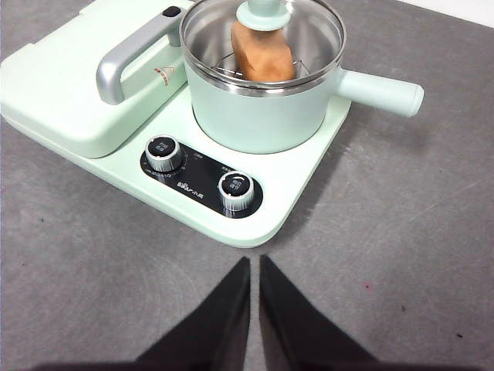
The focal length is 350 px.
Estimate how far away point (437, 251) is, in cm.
36.7
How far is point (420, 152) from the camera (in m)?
0.440
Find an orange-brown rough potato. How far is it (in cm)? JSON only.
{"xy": [262, 52], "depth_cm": 33.3}
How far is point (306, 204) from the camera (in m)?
0.396
